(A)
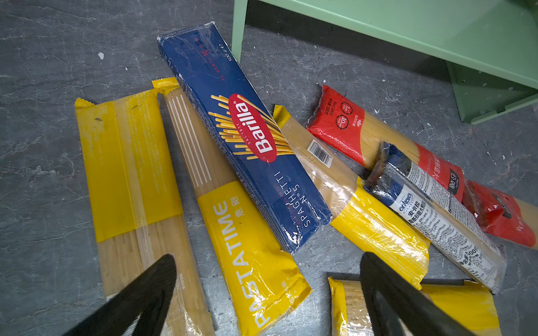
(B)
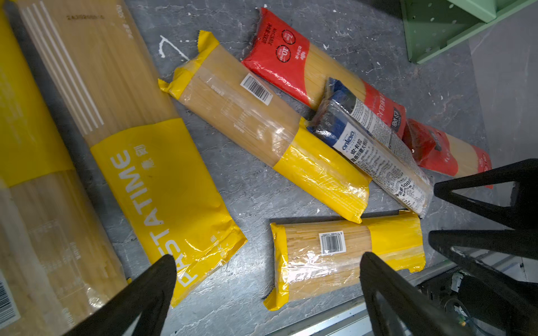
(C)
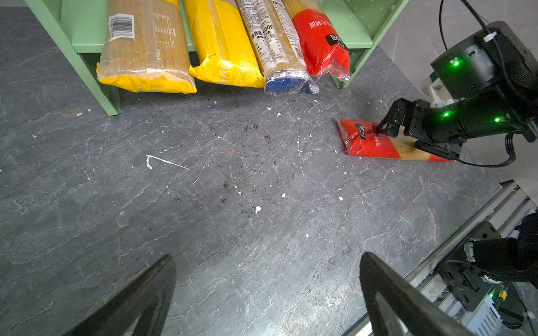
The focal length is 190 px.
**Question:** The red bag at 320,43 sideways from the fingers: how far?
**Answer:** Right 7.8 centimeters

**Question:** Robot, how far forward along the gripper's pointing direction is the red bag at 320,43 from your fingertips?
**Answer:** 24.8 centimeters

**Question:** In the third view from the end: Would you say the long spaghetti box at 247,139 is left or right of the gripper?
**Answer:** Left

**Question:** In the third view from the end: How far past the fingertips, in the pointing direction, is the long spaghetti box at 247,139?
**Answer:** 13.6 centimeters

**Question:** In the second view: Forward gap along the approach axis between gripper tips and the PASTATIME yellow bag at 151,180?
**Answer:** 8.4 centimeters

